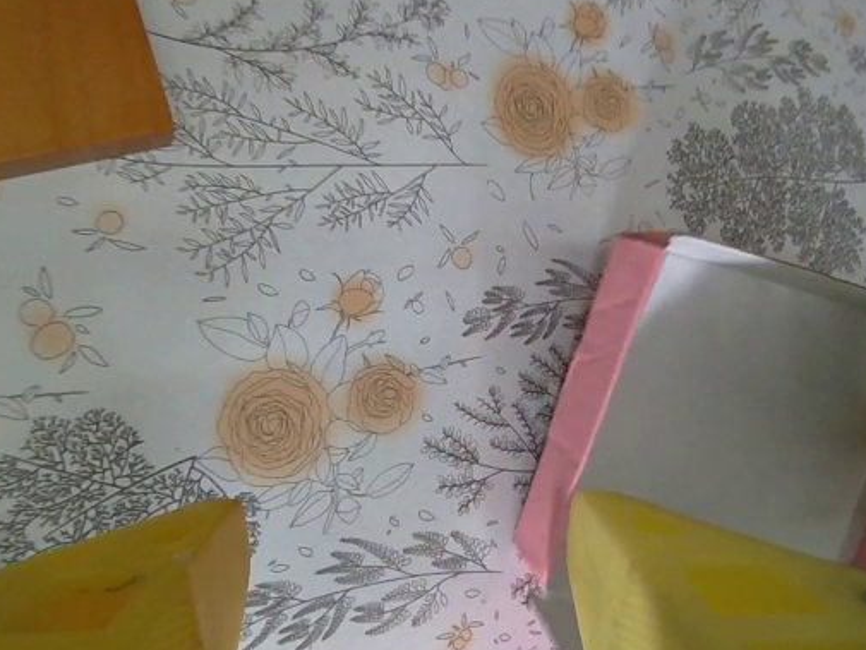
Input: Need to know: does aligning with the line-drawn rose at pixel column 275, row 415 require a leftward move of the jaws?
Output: Yep.
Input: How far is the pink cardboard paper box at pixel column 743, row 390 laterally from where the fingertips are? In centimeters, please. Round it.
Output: Right 15 cm.
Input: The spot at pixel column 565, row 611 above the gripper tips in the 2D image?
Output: Nope.
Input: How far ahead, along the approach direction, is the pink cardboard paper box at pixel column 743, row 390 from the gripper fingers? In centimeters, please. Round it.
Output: 17 cm.
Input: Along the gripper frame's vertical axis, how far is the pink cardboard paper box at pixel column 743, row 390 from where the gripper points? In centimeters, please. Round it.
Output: Down 10 cm.
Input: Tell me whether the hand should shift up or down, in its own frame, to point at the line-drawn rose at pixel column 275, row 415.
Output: Down.
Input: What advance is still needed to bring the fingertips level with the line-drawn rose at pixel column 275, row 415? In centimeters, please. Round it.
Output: 12 cm.
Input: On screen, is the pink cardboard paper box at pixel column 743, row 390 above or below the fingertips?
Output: Above.
